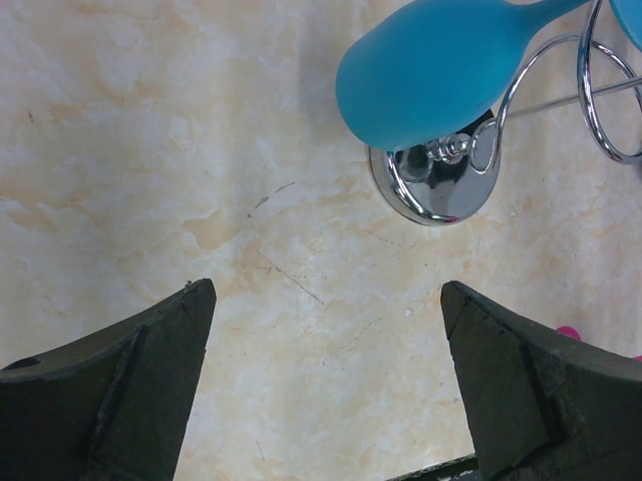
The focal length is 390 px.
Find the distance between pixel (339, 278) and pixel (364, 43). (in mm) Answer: roughly 188 millimeters
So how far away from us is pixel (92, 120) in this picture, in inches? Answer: Around 10.3 inches.
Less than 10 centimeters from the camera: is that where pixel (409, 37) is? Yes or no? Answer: No
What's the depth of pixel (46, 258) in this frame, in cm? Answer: Around 25.4 centimeters.
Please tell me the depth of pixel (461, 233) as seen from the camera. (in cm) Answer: 40.0 centimeters.
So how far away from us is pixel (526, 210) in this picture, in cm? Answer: Roughly 43.8 centimeters.
